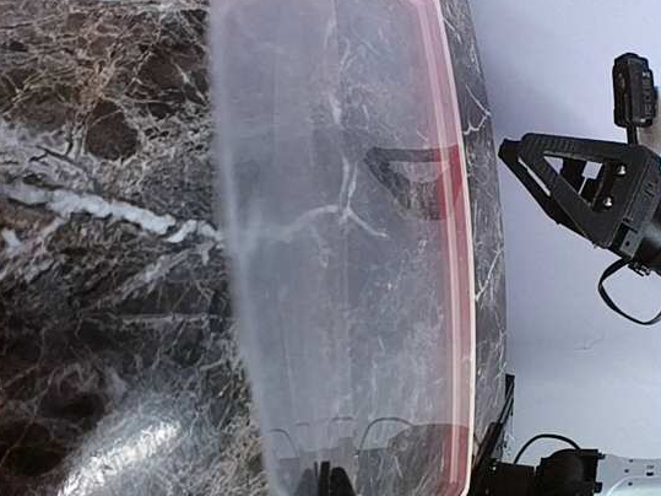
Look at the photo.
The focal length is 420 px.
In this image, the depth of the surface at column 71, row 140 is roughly 9.0 cm.
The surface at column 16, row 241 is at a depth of 7.8 cm.
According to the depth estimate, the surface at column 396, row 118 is 24.4 cm from the camera.
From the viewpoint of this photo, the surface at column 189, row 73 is 12.1 cm away.
